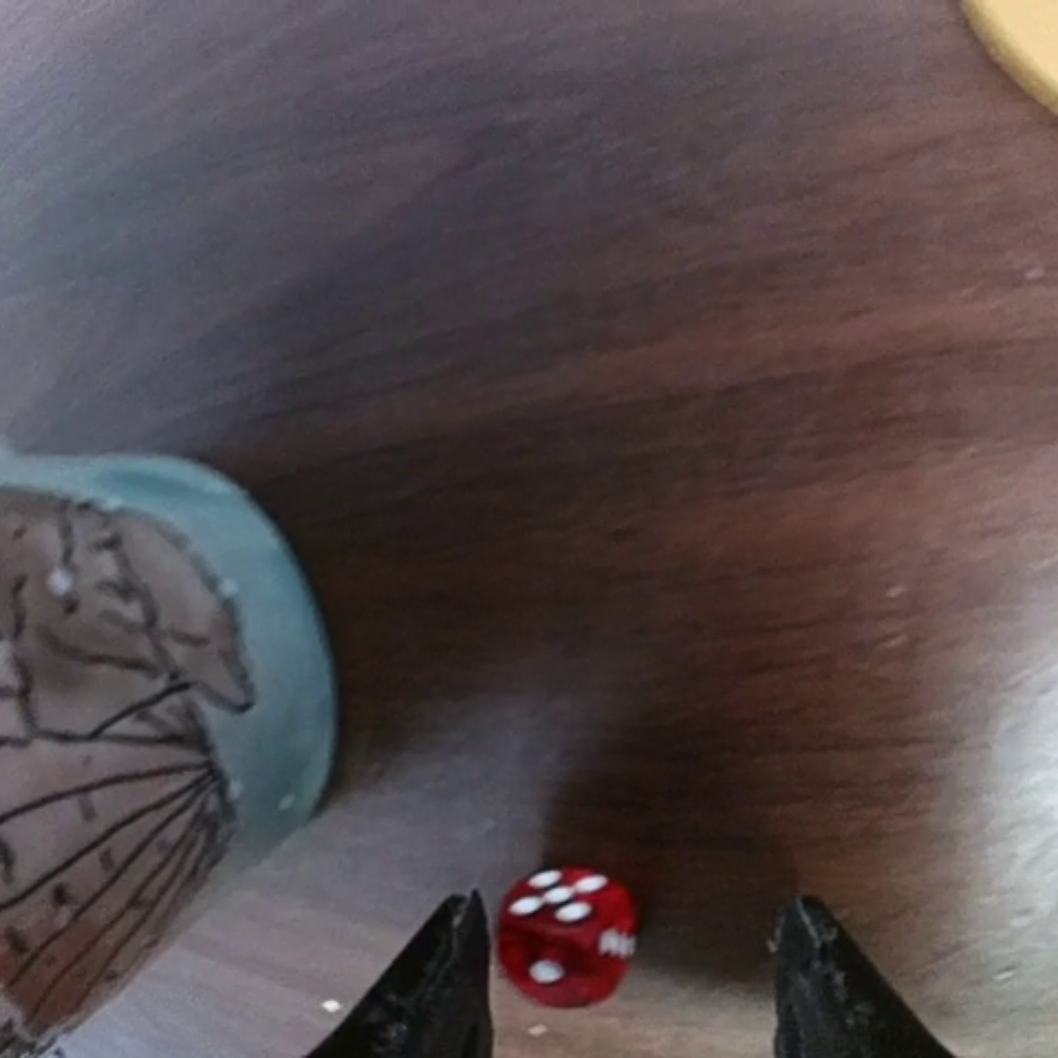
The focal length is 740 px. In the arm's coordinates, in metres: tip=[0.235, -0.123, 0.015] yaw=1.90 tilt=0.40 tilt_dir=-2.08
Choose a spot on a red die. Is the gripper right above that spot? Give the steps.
Red die: at (567, 926)
Where the gripper would land: (631, 934)
Gap right in the picture ≈ -0.008 m
Gap up in the picture ≈ 0.002 m
Picture right, in the arm's axes = (cos(yaw), sin(yaw)) = (cos(1.90), sin(1.90)) = (-0.323, 0.946)
Picture up, in the arm's axes = (-sin(yaw), cos(yaw)) = (-0.946, -0.323)
Move = gap right × picture right + gap up × picture up = -0.008 × (-0.323, 0.946) + 0.002 × (-0.946, -0.323) = (0.001, -0.008) m
Target = tip + move = (0.235, -0.123) + (0.001, -0.008) = (0.236, -0.131) m
Length of the move = √(0.001² + (-0.008)²) = 0.008 m
Lined up (within 0.02 m)? 0.008 < 0.02, so yes
